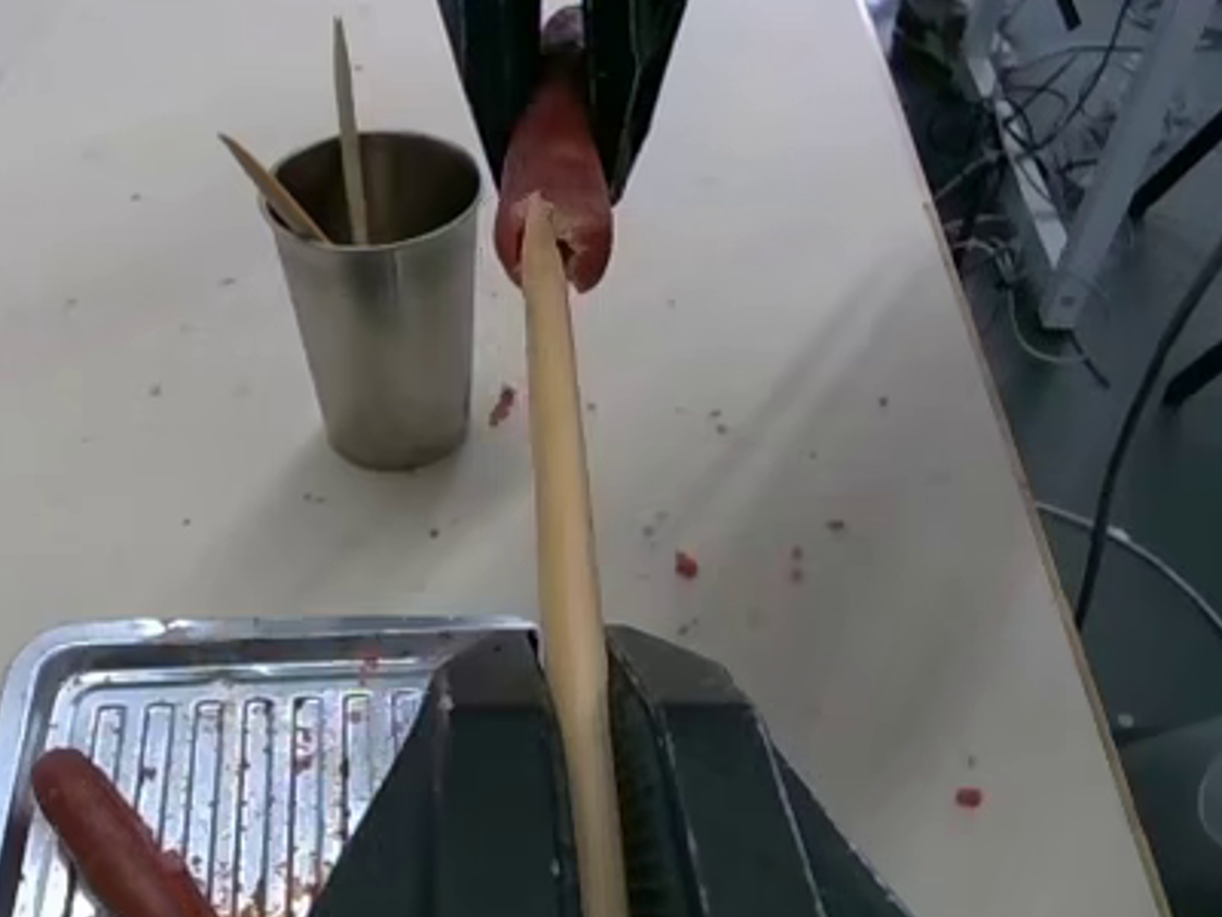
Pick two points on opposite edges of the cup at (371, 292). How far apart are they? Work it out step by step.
Physical size ≈ 9.3 cm
Endpoints: (371, 132), (371, 466)
Apparent size = 466 − 132 = 334 px
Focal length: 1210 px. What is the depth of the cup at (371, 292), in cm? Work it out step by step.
Depth = focal length × physical size / apparent size = 1210 × 9.3 / 334 = 33.7 cm
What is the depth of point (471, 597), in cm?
32.1
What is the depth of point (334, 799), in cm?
27.5
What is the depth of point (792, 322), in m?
0.399
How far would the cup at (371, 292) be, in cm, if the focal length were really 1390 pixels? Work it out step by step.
Depth = focal length × physical size / apparent size = 1390 × 9.3 / 334 = 38.7 cm
